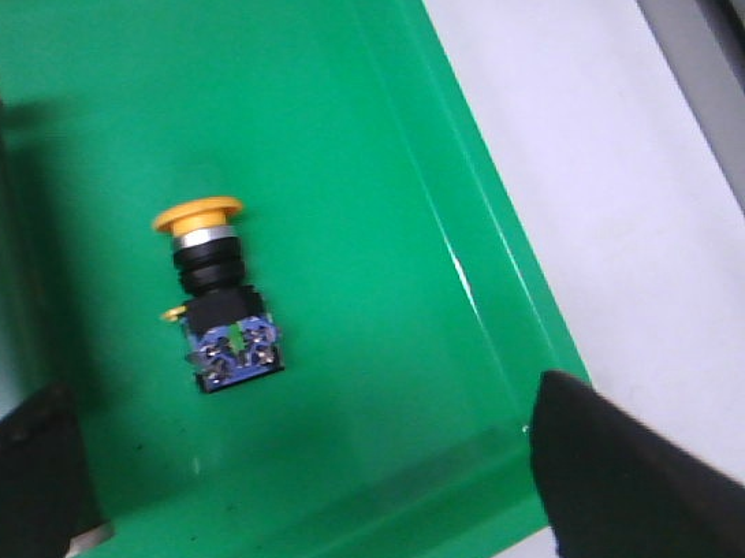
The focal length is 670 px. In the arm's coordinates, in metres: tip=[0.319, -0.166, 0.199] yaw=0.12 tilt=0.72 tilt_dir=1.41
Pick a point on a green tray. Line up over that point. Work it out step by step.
Green tray: at (269, 70)
Where the gripper would land: (218, 459)
Gap right in the picture ~ 0.022 m
Gap up in the picture ~ 0.195 m
Picture right, in the arm's axes = (cos(yaw), sin(yaw)) = (cos(0.12), sin(0.12)) = (0.993, 0.120)
Picture up, in the arm's axes = (-sin(yaw), cos(yaw)) = (-0.120, 0.993)
Move = gap right * picture right + gap up * picture up = 0.022 * (0.993, 0.120) + 0.195 * (-0.120, 0.993) = (-0.002, 0.196) m
Goal = tip + move = (0.319, -0.166) + (-0.002, 0.196) = (0.317, 0.030) m
Distance to move = sqrt((-0.002)**2 + 0.196**2) = 0.196 m
Lined up before the move (within 0.02 m)? 0.196 >= 0.02, so no
